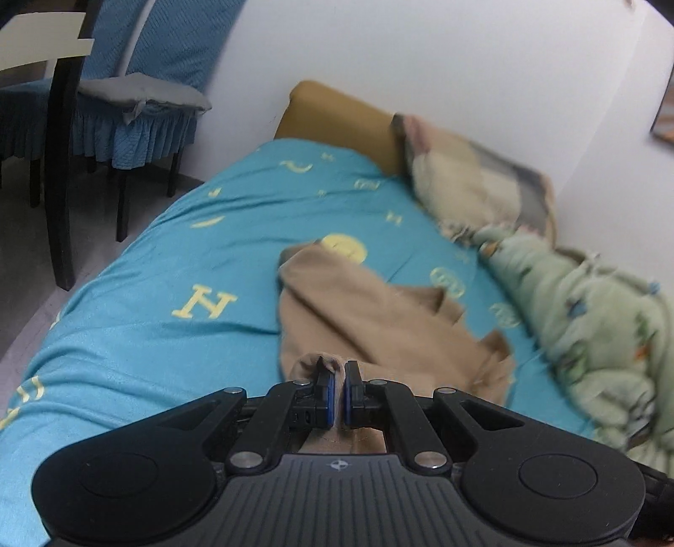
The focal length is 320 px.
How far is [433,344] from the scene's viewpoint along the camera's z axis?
0.259 metres

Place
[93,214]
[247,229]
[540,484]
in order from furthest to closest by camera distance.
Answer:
[93,214] → [247,229] → [540,484]

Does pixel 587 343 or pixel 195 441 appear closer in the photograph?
pixel 195 441

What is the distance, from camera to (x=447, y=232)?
741 mm

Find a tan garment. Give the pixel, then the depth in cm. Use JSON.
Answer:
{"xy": [371, 311], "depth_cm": 25.2}

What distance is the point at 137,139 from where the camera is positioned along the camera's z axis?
1.999 feet

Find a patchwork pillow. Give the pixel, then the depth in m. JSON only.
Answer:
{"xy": [476, 180], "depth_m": 0.803}

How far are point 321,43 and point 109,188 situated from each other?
947 millimetres

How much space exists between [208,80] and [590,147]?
5.129ft

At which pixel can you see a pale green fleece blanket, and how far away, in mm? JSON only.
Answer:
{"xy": [590, 319], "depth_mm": 413}

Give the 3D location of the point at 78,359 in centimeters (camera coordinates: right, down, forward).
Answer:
(-18.6, 4.7, 16.1)

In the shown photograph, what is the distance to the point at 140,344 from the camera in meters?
0.196

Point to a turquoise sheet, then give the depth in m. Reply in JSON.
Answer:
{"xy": [168, 261], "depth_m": 0.274}

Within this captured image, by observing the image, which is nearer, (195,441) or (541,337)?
(195,441)

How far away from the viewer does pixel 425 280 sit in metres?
0.471

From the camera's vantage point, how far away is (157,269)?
0.261m

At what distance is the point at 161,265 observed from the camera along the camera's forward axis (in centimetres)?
26.7

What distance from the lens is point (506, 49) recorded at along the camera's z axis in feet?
2.453

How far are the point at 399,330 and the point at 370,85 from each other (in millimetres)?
971

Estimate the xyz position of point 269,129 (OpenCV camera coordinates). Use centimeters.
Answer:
(-25.1, -58.1, 98.7)

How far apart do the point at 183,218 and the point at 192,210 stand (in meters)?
0.027
